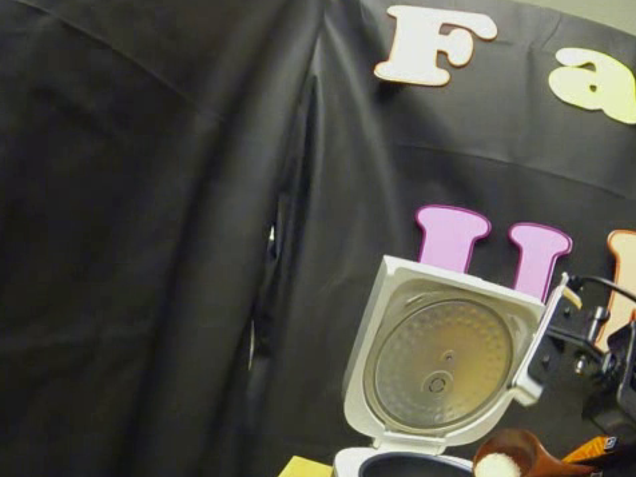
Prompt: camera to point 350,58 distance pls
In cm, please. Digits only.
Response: 98.0

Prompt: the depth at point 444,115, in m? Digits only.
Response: 0.898

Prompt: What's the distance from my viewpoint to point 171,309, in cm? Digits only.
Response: 63.0

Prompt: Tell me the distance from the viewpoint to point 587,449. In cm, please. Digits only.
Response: 27.6

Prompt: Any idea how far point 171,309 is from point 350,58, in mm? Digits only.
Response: 793

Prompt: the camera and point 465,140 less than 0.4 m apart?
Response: no

